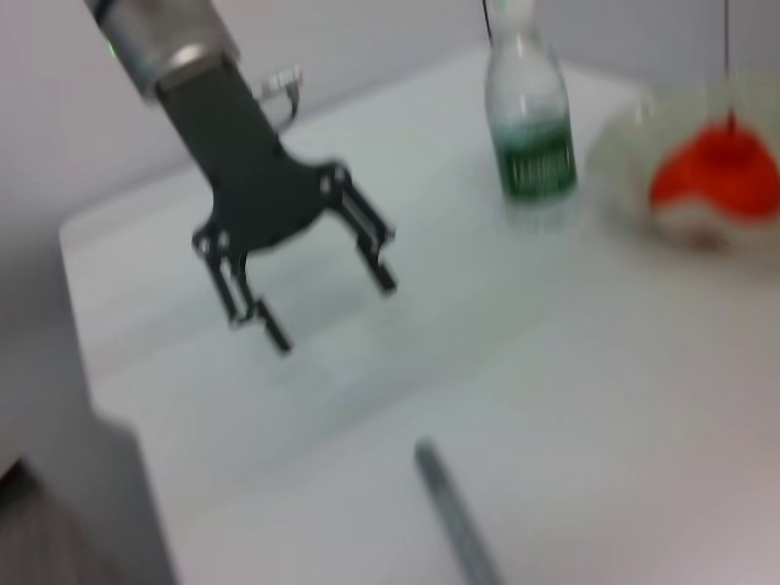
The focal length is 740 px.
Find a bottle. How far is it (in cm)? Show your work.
Position in the image: (527, 116)
Edge pixels: (485, 103), (567, 94)
Apparent size = √((567 − 485)² + (103 − 94)²) = 82 px
Real size ≈ 5.9 cm
Depth = focal length × real size / apparent size = 740 × 5.9 / 82 = 53.2 cm
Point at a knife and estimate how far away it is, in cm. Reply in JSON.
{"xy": [457, 525], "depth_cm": 37.8}
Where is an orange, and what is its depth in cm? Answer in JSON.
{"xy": [713, 183], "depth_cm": 49.5}
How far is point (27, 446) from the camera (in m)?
1.011
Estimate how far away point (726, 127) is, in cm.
50.1
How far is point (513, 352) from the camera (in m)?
0.478
